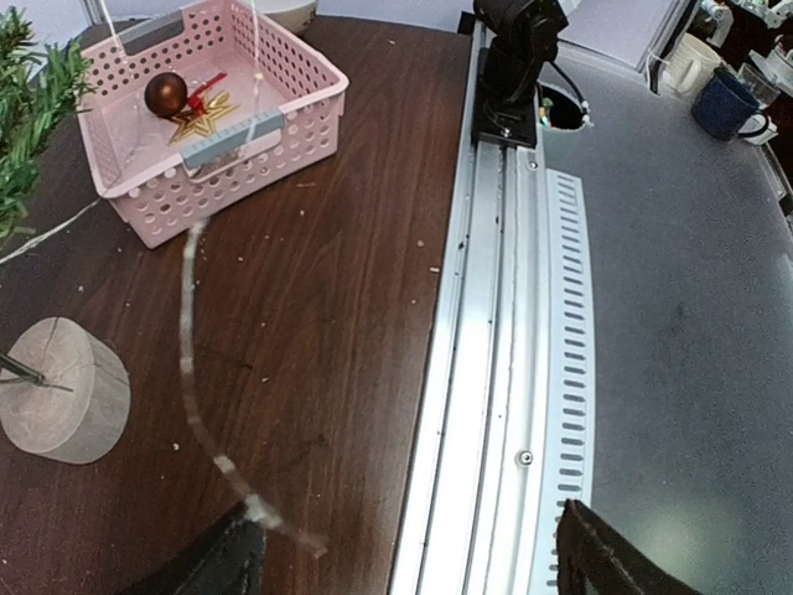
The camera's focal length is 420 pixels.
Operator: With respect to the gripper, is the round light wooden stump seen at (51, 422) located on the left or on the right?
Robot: Left
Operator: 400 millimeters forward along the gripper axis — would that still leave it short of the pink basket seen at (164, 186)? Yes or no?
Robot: No
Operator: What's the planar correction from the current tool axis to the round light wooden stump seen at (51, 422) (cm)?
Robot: Left by 22.3 centimeters / down by 5.4 centimeters
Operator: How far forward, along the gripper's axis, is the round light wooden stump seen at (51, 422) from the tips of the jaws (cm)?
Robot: 7.7 centimeters
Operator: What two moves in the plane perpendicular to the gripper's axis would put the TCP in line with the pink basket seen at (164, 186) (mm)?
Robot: Left by 179 millimeters / up by 62 millimeters
